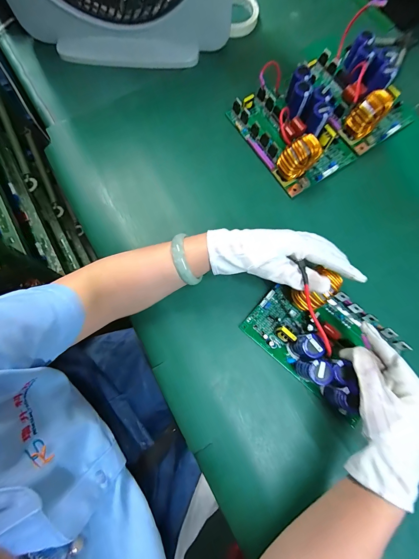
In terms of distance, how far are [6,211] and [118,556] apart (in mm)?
476

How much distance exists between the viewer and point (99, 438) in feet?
1.03

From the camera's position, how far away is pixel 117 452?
331 mm

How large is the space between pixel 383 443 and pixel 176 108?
0.58 m

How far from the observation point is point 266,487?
0.35m

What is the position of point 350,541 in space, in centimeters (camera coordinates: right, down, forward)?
(13.6, 25.3, 26.0)

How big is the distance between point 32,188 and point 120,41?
342mm

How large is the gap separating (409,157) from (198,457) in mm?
585

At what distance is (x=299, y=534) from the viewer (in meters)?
0.30

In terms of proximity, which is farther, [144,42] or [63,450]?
[144,42]

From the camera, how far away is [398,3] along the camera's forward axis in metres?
0.52

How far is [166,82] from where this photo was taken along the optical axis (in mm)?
493

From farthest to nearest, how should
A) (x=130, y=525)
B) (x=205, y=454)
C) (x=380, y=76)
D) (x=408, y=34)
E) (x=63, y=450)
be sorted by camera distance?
1. (x=408, y=34)
2. (x=380, y=76)
3. (x=205, y=454)
4. (x=130, y=525)
5. (x=63, y=450)

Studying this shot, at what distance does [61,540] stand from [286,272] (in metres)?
0.30

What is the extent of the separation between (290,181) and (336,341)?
0.852 ft

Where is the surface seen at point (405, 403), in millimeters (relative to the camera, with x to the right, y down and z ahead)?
(195, 123, 269)

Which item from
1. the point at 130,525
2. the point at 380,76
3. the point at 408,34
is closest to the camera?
the point at 130,525

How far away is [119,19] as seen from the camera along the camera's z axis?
1.516 ft

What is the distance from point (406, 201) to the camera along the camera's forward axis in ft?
1.46

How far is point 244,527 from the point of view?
0.34 meters

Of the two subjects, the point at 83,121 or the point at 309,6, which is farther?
the point at 309,6

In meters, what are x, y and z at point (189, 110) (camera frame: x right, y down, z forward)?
(-0.037, -0.311, 0.496)

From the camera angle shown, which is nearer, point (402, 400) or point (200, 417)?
point (402, 400)
